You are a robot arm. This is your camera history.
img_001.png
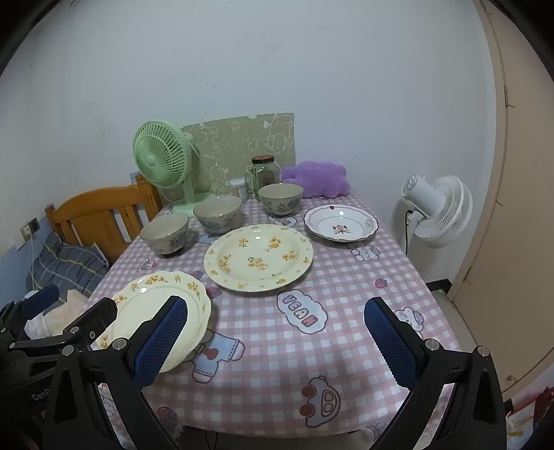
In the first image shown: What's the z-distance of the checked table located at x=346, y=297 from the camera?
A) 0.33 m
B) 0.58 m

A

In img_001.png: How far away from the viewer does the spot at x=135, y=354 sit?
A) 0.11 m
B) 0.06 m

B

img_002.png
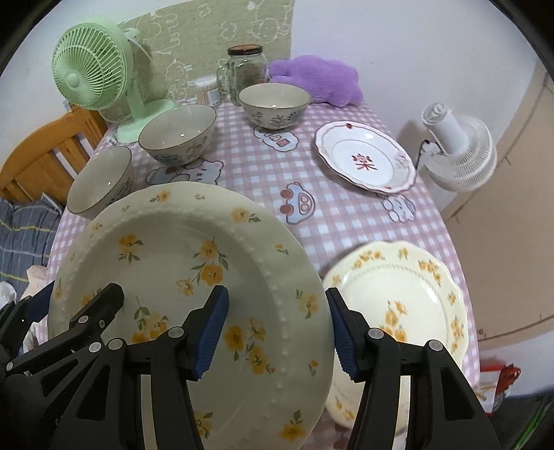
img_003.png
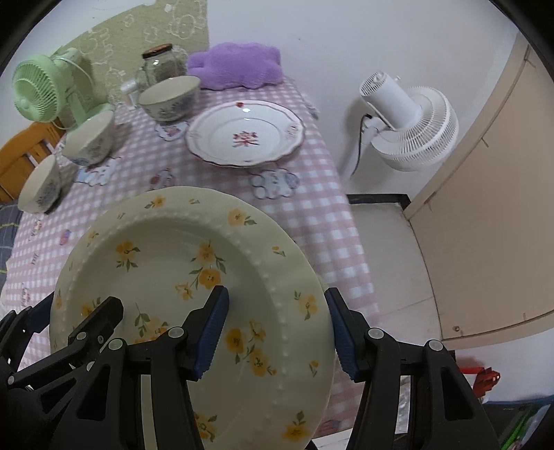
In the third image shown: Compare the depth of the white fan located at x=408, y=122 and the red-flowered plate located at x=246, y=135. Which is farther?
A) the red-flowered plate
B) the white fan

B

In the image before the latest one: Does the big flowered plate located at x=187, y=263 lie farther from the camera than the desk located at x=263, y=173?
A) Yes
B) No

B

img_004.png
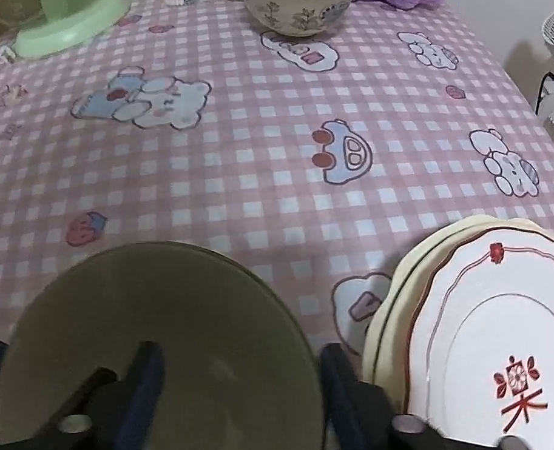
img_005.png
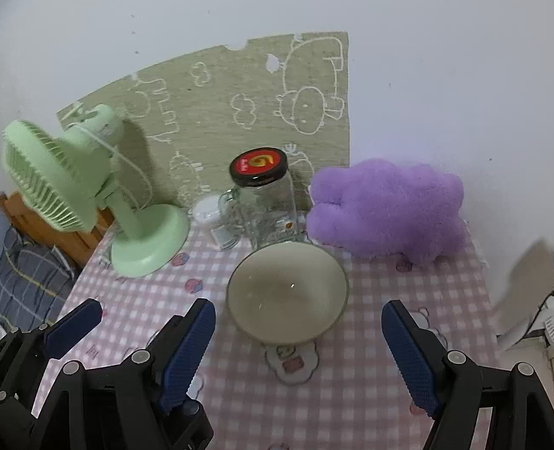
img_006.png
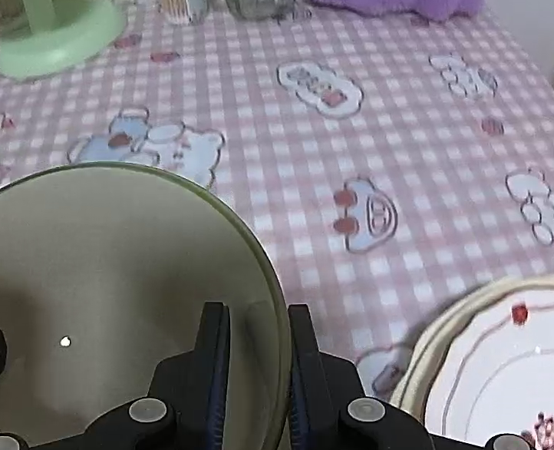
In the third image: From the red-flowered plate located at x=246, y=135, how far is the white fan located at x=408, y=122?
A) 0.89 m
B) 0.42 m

B

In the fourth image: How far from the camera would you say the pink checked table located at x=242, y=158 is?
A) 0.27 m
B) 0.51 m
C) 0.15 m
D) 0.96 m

A

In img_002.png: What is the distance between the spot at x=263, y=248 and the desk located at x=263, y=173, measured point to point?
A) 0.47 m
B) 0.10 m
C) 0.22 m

C

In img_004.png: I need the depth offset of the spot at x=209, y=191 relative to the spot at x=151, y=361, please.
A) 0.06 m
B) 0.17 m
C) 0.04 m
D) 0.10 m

B

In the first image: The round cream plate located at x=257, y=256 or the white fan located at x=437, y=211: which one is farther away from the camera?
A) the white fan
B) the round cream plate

A

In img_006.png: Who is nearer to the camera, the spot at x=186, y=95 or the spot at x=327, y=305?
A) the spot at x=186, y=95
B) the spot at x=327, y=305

B

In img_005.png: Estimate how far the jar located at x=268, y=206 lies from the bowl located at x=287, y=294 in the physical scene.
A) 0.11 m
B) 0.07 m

A

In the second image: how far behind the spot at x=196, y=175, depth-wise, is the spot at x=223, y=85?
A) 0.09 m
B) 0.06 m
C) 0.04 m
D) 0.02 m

B

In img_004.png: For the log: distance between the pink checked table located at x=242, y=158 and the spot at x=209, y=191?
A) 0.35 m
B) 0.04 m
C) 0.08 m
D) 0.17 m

B

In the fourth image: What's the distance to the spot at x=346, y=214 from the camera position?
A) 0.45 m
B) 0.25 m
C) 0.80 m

B

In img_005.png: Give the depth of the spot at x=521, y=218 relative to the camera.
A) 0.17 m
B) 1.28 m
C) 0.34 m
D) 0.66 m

C

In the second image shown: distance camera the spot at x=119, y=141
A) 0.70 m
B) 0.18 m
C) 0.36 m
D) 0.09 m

C

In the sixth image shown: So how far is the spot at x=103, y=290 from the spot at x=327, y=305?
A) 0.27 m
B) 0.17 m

B

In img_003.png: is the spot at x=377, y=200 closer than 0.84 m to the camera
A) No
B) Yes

A

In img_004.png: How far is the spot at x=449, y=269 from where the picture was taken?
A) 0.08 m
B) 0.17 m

B

